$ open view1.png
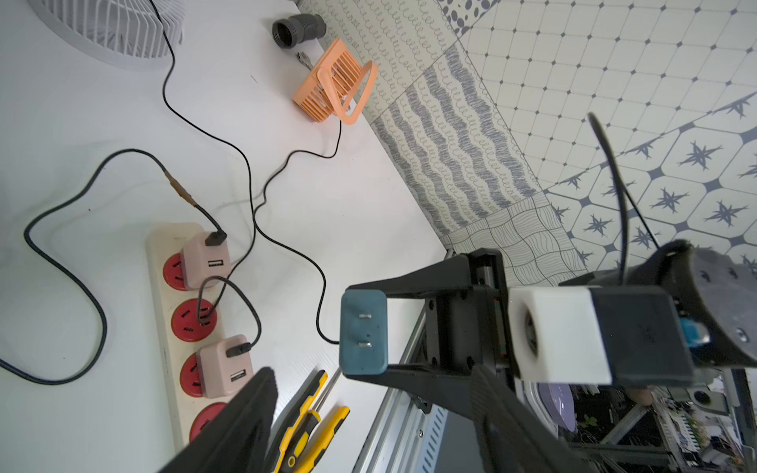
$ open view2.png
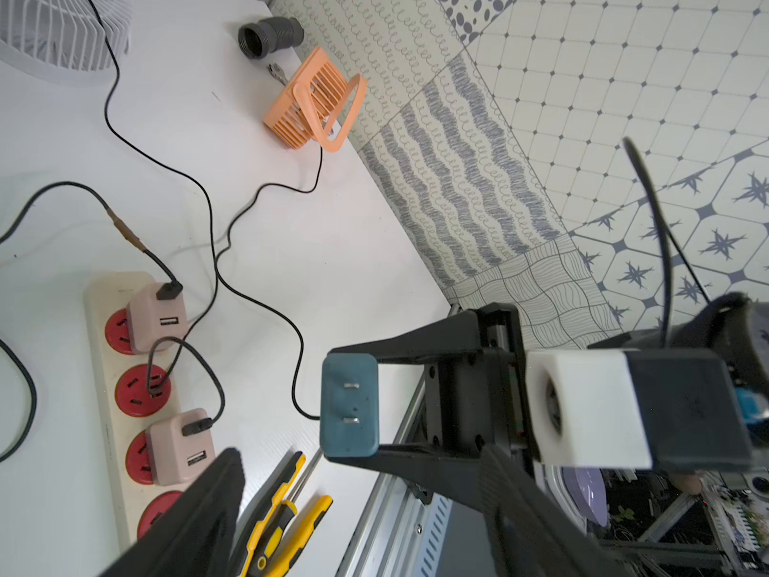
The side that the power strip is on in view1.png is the left.
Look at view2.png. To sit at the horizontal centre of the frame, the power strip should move right.
